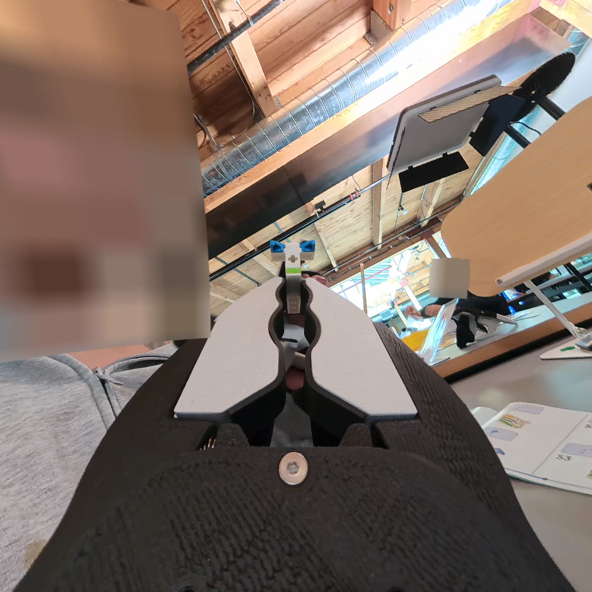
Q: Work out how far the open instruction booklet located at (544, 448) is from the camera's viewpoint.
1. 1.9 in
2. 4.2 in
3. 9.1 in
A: 3.
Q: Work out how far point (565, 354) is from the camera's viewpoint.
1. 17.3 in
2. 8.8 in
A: 1.
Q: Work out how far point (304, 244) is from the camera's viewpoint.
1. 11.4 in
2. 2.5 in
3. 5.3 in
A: 3.
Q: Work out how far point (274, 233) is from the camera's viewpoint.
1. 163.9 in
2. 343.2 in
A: 1.
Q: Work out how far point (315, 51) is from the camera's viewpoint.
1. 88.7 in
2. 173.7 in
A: 1.
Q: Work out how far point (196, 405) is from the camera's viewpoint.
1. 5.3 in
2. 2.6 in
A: 2.
